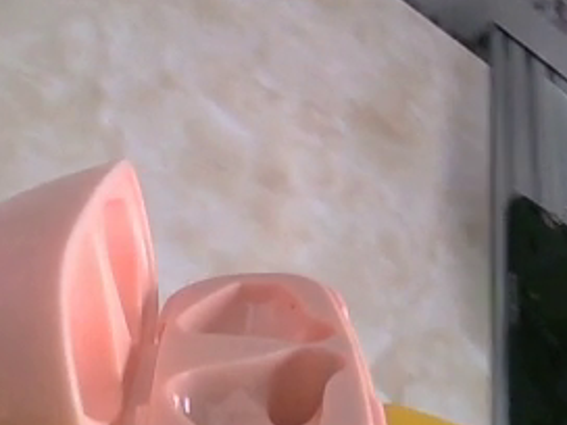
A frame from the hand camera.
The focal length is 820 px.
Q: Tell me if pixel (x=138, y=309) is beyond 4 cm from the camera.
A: Yes.
